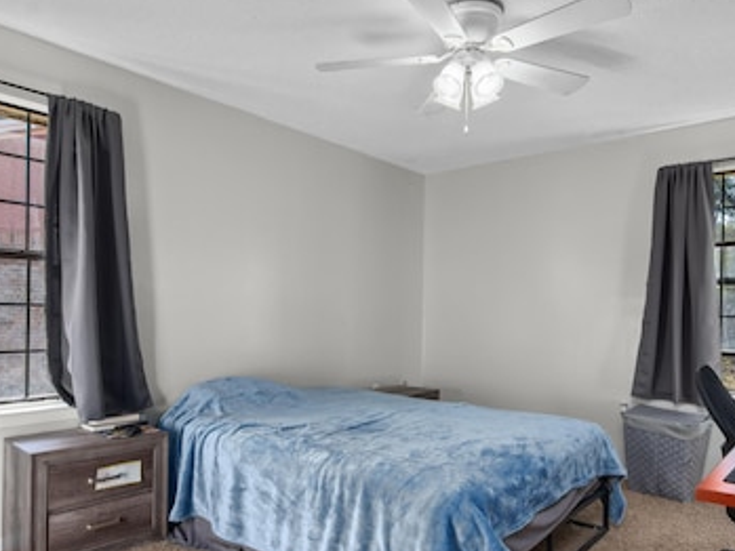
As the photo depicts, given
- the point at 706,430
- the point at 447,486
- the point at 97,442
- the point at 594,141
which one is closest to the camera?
the point at 447,486

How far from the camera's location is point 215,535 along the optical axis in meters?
2.74

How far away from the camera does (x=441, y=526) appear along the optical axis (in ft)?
6.24

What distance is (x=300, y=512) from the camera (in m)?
2.36

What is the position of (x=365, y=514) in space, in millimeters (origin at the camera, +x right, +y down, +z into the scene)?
(-7, 925, 2128)

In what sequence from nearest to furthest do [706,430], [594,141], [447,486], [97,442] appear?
[447,486], [97,442], [706,430], [594,141]

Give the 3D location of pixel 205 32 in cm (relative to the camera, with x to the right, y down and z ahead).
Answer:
(-80, -120, 294)

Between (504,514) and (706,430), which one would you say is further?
(706,430)

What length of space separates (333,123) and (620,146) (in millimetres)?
2169

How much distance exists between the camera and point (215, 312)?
3.77m

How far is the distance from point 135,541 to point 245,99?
2.71 m

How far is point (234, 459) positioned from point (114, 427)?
27.6 inches

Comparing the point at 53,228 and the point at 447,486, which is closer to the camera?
the point at 447,486

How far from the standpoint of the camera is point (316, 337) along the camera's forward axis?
4442 millimetres

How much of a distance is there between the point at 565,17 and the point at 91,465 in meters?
2.84

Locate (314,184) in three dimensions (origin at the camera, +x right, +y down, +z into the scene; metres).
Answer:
(-0.41, -0.70, 4.50)

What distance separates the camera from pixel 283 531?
242cm

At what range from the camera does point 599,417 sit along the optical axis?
430 cm

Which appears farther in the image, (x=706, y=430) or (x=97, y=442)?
(x=706, y=430)

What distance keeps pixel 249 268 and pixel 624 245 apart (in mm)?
2780

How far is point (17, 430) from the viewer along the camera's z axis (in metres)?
2.86

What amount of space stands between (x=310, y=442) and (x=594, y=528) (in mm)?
1751

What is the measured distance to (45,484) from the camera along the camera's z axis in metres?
2.54
